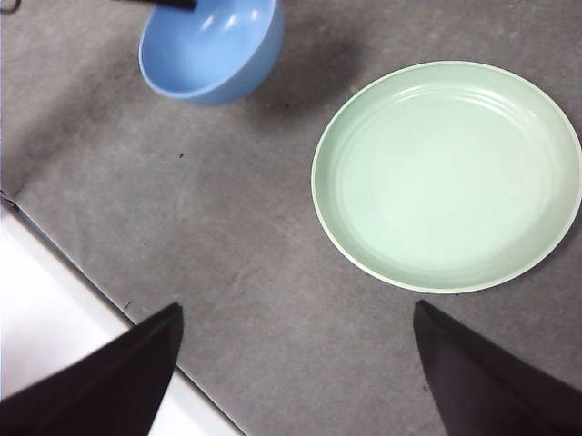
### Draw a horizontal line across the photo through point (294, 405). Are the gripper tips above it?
Yep.

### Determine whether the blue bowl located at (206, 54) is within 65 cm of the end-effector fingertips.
Yep.

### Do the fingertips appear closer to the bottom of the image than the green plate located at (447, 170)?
Yep.

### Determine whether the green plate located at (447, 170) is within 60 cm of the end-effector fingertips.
Yep.

